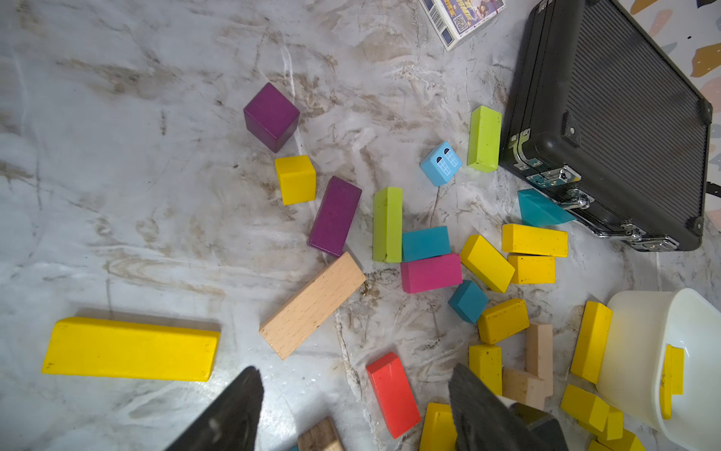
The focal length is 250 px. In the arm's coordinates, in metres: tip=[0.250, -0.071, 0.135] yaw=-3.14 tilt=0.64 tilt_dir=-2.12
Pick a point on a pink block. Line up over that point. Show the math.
Pink block: at (434, 273)
Where the gripper would land: (305, 312)
Error right in the image: about 0.122 m
Error up in the image: about 0.025 m
Image right, in the arm's axes = (cos(yaw), sin(yaw)) = (cos(-3.14), sin(-3.14)) = (-1.000, -0.002)
Image up, in the arm's axes = (-sin(yaw), cos(yaw)) = (0.002, -1.000)
Move = error right * image right + error up * image up = 0.122 * (-1.000, -0.002) + 0.025 * (0.002, -1.000) = (-0.122, -0.025) m
New position = tip + move = (0.250, -0.071) + (-0.122, -0.025) = (0.128, -0.096) m
Distance to move = sqrt((-0.122)^2 + (-0.025)^2) = 0.125 m
Lined up to begin with (within 0.02 m)? 0.125 >= 0.02, so no
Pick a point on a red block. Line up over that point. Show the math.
Red block: at (389, 381)
Where the gripper would land: (305, 312)
Error right in the image: about 0.073 m
Error up in the image: about -0.061 m
Image right, in the arm's axes = (cos(yaw), sin(yaw)) = (cos(-3.14), sin(-3.14)) = (-1.000, -0.002)
Image up, in the arm's axes = (-sin(yaw), cos(yaw)) = (0.002, -1.000)
Move = error right * image right + error up * image up = 0.073 * (-1.000, -0.002) + (-0.061) * (0.002, -1.000) = (-0.073, 0.061) m
New position = tip + move = (0.250, -0.071) + (-0.073, 0.061) = (0.177, -0.010) m
Distance to move = sqrt((-0.073)^2 + 0.061^2) = 0.095 m
Lined up to begin with (within 0.02 m)? 0.095 >= 0.02, so no
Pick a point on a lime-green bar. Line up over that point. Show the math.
Lime-green bar: at (389, 198)
Where the gripper would land: (305, 312)
Error right in the image: about 0.066 m
Error up in the image: about 0.086 m
Image right, in the arm's axes = (cos(yaw), sin(yaw)) = (cos(-3.14), sin(-3.14)) = (-1.000, -0.002)
Image up, in the arm's axes = (-sin(yaw), cos(yaw)) = (0.002, -1.000)
Move = error right * image right + error up * image up = 0.066 * (-1.000, -0.002) + 0.086 * (0.002, -1.000) = (-0.066, -0.086) m
New position = tip + move = (0.250, -0.071) + (-0.066, -0.086) = (0.184, -0.157) m
Distance to move = sqrt((-0.066)^2 + (-0.086)^2) = 0.108 m
Lined up to begin with (within 0.02 m)? 0.108 >= 0.02, so no
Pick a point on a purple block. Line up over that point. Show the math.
Purple block: at (339, 205)
Where the gripper would land: (305, 312)
Error right in the image: about 0.028 m
Error up in the image: about 0.080 m
Image right, in the arm's axes = (cos(yaw), sin(yaw)) = (cos(-3.14), sin(-3.14)) = (-1.000, -0.002)
Image up, in the arm's axes = (-sin(yaw), cos(yaw)) = (0.002, -1.000)
Move = error right * image right + error up * image up = 0.028 * (-1.000, -0.002) + 0.080 * (0.002, -1.000) = (-0.028, -0.080) m
New position = tip + move = (0.250, -0.071) + (-0.028, -0.080) = (0.222, -0.151) m
Distance to move = sqrt((-0.028)^2 + (-0.080)^2) = 0.085 m
Lined up to begin with (within 0.02 m)? 0.085 >= 0.02, so no
